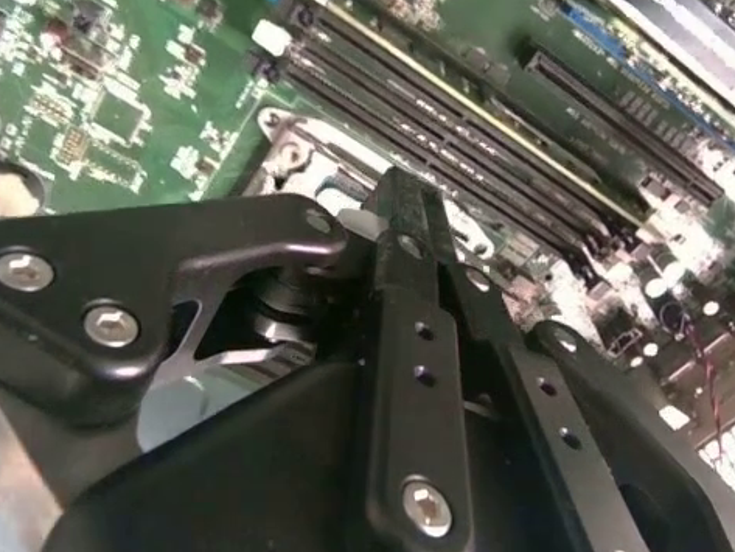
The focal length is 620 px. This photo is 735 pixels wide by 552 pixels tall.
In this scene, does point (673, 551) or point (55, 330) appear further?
point (673, 551)

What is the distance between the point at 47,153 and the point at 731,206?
10.24 inches

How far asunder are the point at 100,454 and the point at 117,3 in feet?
0.571

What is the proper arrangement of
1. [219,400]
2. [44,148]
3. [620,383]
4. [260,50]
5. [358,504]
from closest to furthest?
[358,504], [620,383], [260,50], [44,148], [219,400]

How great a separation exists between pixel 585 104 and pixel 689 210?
2.69 inches

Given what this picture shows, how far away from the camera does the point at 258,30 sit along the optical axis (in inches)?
7.12

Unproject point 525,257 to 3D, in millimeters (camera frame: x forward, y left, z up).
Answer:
(249, -64, 8)

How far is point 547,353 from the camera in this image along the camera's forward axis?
0.371 feet

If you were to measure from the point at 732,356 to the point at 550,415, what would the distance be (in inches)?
8.41

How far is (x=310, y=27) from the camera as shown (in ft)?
0.617

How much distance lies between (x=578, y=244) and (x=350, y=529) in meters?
0.199

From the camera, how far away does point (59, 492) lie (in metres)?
0.062

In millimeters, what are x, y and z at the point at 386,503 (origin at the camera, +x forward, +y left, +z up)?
(62, -2, -22)

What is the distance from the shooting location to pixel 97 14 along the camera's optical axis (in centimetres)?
19.5

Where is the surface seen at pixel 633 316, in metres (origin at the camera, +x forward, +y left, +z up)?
(0.265, -0.114, -0.017)

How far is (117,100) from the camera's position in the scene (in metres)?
0.212

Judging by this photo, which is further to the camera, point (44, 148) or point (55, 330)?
point (44, 148)

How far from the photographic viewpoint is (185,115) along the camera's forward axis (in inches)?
8.47

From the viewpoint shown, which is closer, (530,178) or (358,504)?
(358,504)

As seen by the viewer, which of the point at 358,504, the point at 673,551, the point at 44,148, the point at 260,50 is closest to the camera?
the point at 358,504

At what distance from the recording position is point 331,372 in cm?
8.7

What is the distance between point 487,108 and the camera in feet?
0.687

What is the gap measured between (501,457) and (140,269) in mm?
55
